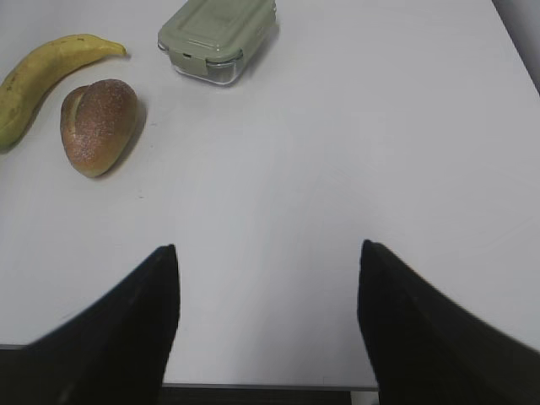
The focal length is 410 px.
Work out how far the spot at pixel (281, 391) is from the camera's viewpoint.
310 mm
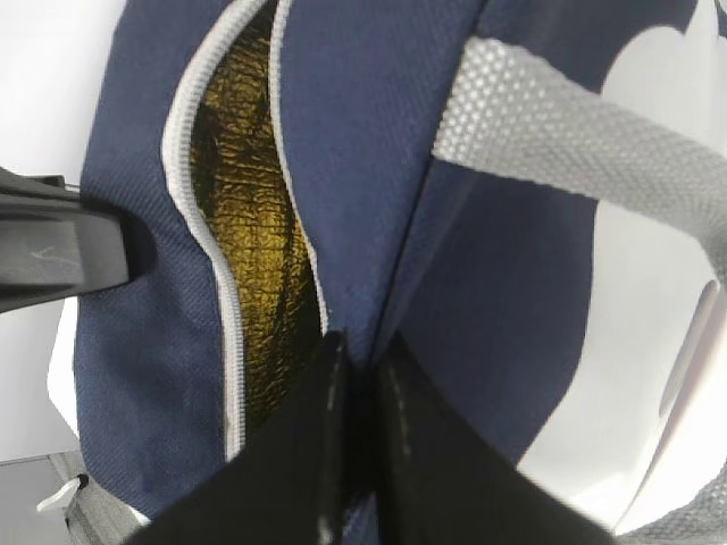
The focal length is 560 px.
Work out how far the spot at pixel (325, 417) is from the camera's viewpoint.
83 mm
